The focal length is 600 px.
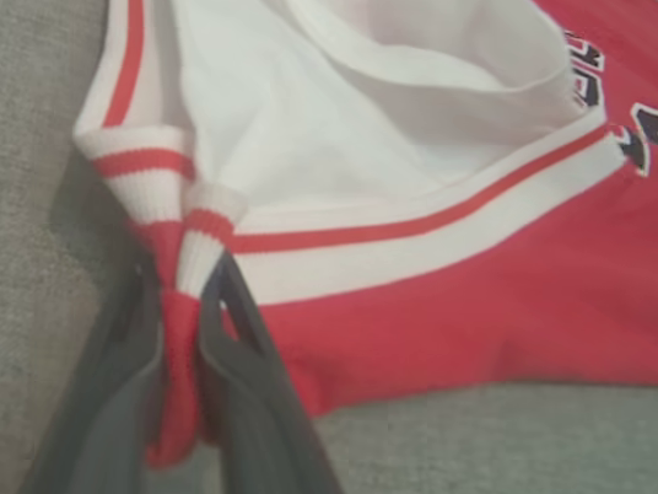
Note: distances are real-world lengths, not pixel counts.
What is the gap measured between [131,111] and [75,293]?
0.038 m

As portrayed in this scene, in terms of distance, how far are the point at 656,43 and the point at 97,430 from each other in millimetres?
316

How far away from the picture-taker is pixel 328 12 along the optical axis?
0.526ft

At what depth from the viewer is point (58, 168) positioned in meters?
0.113

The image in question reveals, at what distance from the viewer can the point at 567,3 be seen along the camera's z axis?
280mm

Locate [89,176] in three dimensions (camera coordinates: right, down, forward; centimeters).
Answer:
(-4.8, -1.4, 11.6)

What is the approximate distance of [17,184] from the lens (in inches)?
4.21

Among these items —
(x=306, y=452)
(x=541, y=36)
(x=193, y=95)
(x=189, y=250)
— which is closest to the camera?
(x=306, y=452)

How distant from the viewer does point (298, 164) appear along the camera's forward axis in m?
0.128

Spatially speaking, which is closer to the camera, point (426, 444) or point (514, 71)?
point (426, 444)

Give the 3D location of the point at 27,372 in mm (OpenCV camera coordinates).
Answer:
(-50, 22, 96)

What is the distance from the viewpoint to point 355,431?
0.126 meters

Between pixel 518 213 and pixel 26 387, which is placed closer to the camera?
pixel 26 387

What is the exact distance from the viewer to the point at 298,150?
128 mm

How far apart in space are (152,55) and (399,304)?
7.4 cm

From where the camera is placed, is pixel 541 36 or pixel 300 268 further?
pixel 541 36

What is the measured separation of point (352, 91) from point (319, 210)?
0.035 meters

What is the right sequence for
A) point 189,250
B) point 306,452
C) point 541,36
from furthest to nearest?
point 541,36 > point 189,250 > point 306,452

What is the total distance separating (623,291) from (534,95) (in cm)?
5.7

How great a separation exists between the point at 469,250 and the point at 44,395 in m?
0.101

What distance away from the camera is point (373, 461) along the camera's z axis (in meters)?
0.125

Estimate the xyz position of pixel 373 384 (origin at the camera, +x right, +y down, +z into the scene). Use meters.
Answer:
(0.008, 0.027, 0.128)

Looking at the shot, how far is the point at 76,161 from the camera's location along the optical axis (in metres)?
0.116
